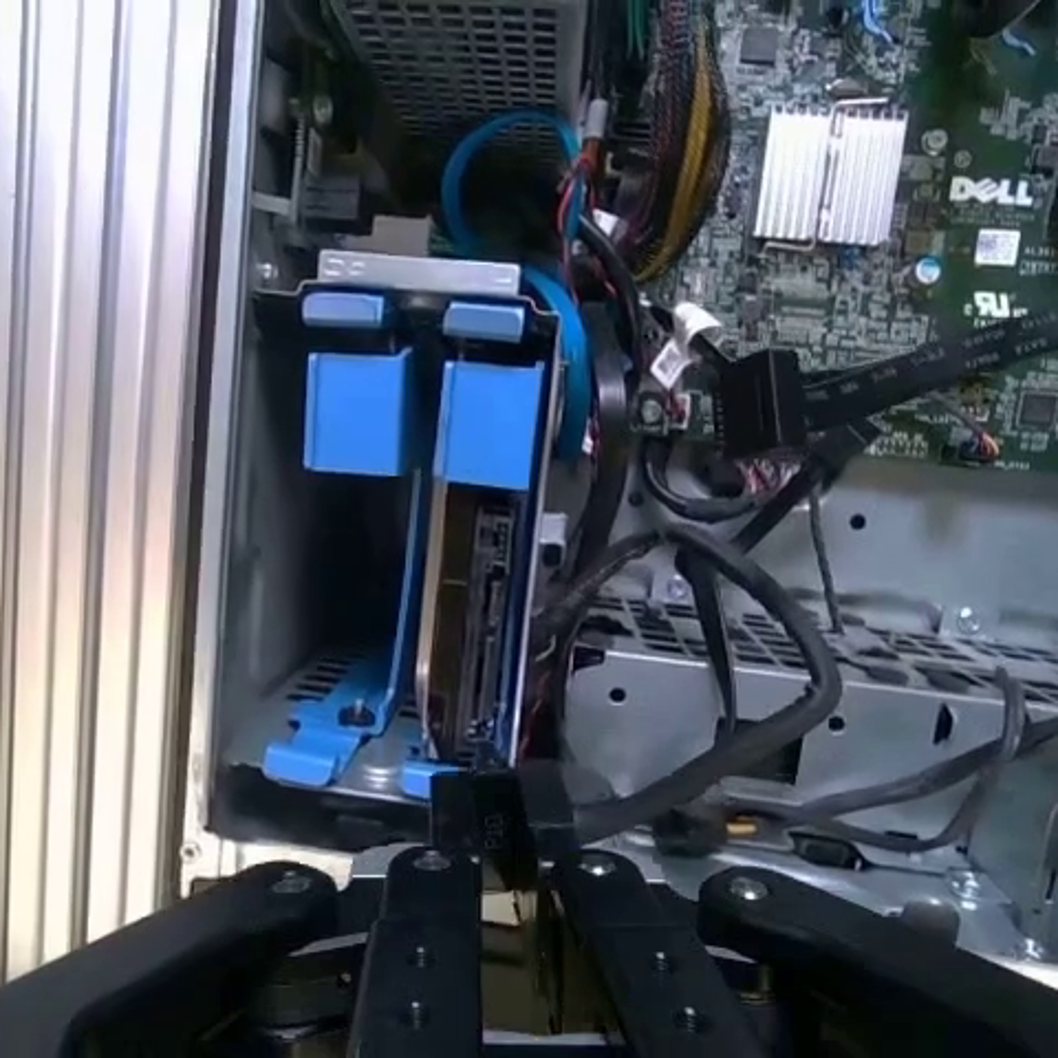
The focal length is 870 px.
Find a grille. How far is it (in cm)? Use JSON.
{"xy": [455, 65], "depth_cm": 20.3}
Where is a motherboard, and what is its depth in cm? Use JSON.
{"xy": [988, 144], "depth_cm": 28.6}
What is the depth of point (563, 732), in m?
0.251
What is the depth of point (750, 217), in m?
0.299
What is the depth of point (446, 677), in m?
0.202
